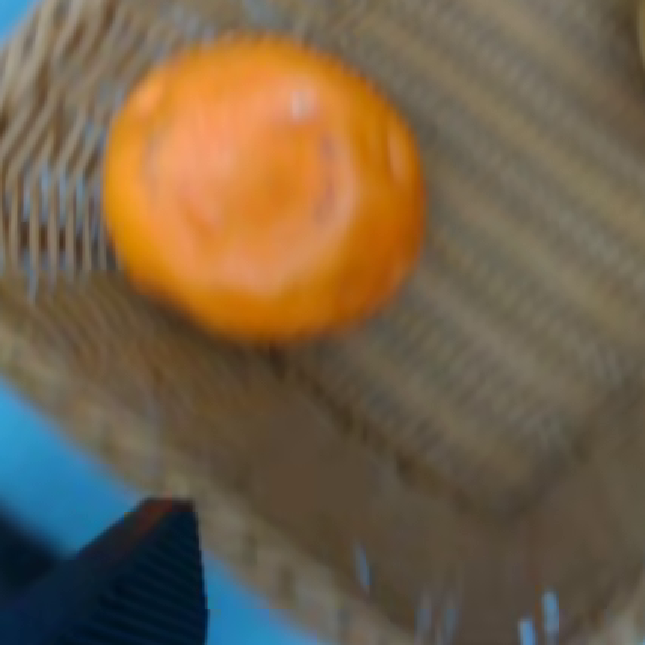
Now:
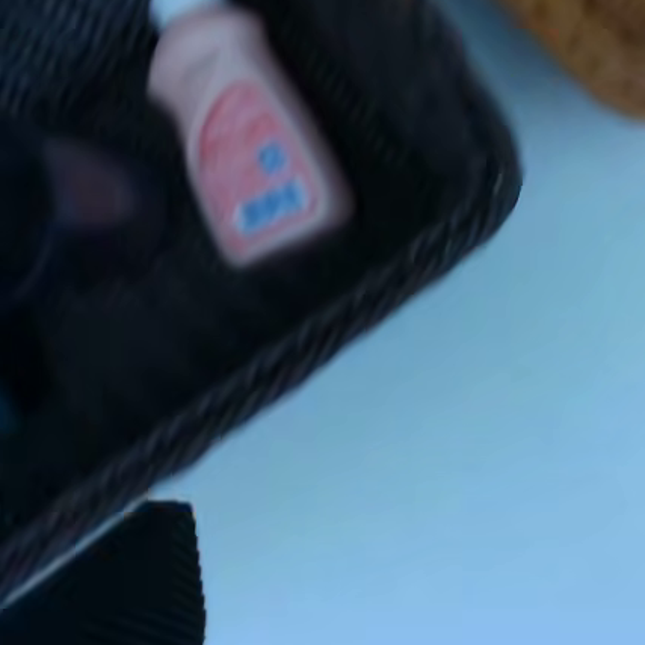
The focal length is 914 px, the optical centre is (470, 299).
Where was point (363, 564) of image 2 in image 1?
out of view
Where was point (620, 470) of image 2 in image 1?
out of view
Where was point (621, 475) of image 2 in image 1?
out of view
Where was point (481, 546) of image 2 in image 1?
out of view
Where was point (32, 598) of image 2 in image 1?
on the gripper
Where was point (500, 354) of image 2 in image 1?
out of view
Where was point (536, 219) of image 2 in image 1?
out of view
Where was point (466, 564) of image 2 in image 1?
out of view
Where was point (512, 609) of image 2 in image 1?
out of view
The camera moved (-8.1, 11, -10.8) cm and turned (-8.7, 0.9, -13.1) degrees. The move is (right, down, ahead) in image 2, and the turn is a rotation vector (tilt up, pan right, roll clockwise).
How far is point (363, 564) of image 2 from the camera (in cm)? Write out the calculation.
Same point in image 1: out of view, so can't triangulate
Depth by eye ≈ 37.0 cm
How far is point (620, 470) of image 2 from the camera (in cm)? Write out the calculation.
Same point in image 1: out of view, so can't triangulate
Depth by eye ≈ 35.9 cm
